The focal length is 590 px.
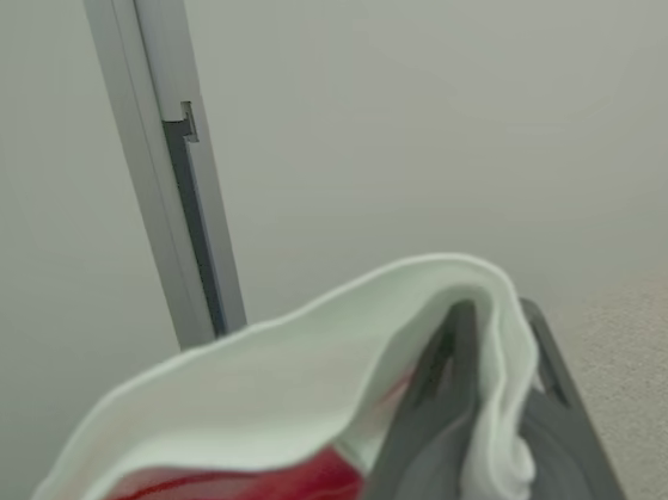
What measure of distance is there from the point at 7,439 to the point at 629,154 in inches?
29.57

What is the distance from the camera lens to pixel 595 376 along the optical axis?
1.014 ft

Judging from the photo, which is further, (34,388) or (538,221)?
(538,221)

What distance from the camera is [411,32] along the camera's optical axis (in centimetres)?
59.4

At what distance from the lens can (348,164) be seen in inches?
24.39

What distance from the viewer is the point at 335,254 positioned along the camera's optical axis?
25.59 inches

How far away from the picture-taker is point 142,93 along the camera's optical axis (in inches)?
21.30

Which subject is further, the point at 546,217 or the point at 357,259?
the point at 546,217

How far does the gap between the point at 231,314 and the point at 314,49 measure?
0.886 feet

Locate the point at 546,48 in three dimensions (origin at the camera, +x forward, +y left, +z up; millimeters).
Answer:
(646, -238, 234)

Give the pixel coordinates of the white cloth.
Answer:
[302, 393]

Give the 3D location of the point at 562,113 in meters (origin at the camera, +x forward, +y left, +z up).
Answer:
(0.683, -0.274, 0.170)

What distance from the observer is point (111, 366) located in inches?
23.48

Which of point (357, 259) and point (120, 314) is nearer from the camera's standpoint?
point (120, 314)

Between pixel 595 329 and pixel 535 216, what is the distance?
0.395 metres

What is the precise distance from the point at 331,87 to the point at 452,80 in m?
0.132

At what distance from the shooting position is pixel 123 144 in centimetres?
54.8

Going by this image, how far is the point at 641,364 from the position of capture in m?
0.310
